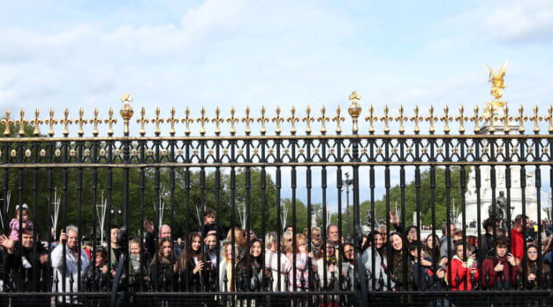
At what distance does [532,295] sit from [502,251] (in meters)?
0.62

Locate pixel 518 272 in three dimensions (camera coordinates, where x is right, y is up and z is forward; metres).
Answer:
(2.88, -1.42, 8.19)

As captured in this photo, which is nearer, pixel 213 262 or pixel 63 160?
pixel 63 160

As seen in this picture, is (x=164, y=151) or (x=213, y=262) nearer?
(x=164, y=151)

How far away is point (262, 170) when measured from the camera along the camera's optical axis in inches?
301

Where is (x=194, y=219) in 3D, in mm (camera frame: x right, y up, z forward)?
(-5985, -4816, 48511)

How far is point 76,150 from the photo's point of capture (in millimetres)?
7574

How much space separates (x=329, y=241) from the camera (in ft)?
26.4

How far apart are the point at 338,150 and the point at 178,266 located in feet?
7.72

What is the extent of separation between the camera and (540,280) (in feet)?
25.1

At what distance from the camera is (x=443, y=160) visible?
25.0 feet

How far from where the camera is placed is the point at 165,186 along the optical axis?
1480 inches

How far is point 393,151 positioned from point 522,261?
1861mm

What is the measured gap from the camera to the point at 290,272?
8.38m

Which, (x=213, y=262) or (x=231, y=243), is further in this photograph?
(x=213, y=262)

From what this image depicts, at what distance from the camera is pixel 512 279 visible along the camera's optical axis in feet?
26.0

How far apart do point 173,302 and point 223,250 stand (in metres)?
0.99

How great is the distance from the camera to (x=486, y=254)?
8.47 m

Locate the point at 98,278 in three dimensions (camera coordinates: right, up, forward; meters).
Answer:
(-2.08, -1.45, 7.75)

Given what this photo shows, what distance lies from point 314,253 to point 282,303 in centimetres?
162

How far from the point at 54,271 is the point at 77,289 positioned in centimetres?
35
